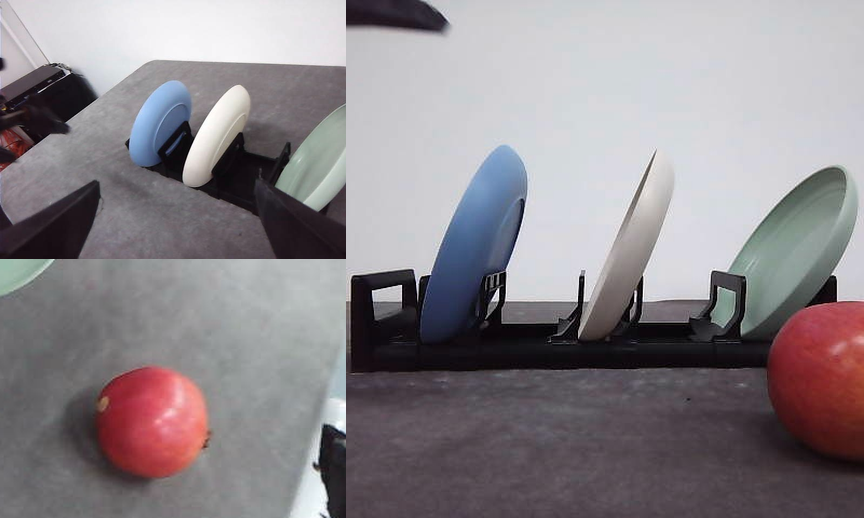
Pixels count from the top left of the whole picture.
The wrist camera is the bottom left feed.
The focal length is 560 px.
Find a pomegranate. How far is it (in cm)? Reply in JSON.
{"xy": [151, 420], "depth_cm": 38.7}
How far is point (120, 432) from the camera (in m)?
0.392
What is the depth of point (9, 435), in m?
0.409
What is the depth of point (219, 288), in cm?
63.1
